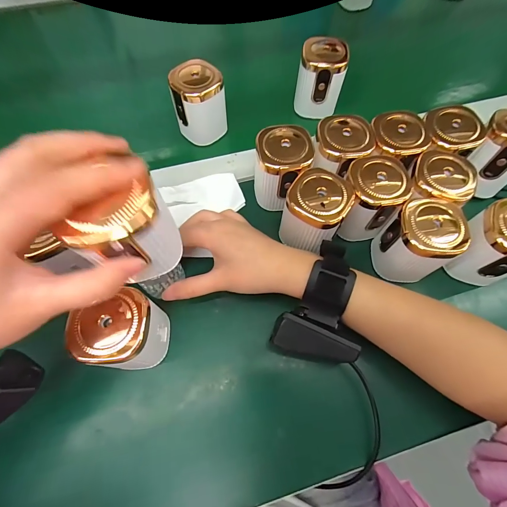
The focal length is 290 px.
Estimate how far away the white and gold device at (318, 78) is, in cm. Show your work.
Endpoints: (328, 36), (314, 119)
Physical size: about 10.3 cm
Size in pixels = sqrt((328 - 314)^2 + (119 - 36)^2) = 84 px
Distance from the camera = focal length * physical size / size in pixels = 290 * 10.3 / 84 = 35.6 cm
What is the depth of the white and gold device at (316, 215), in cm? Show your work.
Endpoints: (334, 173), (292, 247)
Physical size: about 8.1 cm
Size in pixels = sqrt((334 - 292)^2 + (247 - 173)^2) = 85 px
Distance from the camera = focal length * physical size / size in pixels = 290 * 8.1 / 85 = 27.6 cm
